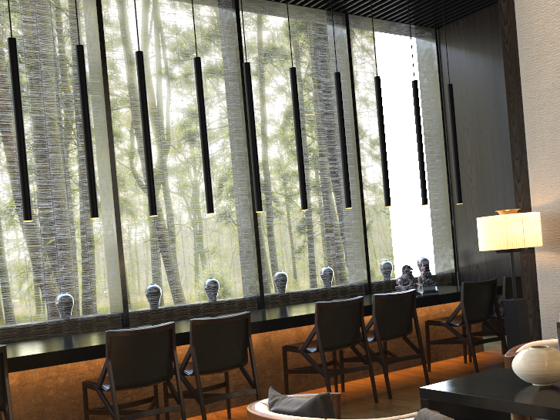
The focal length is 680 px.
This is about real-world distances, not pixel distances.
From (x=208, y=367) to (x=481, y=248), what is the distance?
6.34ft

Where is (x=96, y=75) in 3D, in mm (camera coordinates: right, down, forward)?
(-1692, -1230, 6409)

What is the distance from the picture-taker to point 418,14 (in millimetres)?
8428

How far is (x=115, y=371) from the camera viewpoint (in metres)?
4.16

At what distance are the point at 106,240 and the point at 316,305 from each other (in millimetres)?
2451

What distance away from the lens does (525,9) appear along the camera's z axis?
14.6 ft

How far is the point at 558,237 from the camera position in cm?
425

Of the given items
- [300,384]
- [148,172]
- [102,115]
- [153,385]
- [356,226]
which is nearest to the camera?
[153,385]

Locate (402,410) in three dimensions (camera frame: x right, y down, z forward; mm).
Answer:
(887, 1448, 4840)

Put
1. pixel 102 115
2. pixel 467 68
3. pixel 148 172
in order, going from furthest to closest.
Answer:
pixel 467 68 → pixel 102 115 → pixel 148 172

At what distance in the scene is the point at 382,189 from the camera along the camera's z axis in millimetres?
8280

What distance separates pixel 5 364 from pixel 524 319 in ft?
10.1

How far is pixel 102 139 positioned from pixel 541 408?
16.2ft

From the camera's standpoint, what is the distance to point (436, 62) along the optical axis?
8.97 metres

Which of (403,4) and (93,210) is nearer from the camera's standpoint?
(93,210)

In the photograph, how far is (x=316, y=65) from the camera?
2472 centimetres

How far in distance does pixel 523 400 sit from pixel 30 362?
3.00 meters

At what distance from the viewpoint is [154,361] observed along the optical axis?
4.29 meters

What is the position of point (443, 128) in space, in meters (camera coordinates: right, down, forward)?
(2.10, -1.04, 8.90)

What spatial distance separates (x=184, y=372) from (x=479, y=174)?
5.24 meters

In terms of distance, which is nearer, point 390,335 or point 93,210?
point 93,210

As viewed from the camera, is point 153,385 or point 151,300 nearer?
point 153,385

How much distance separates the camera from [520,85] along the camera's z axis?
4.48m
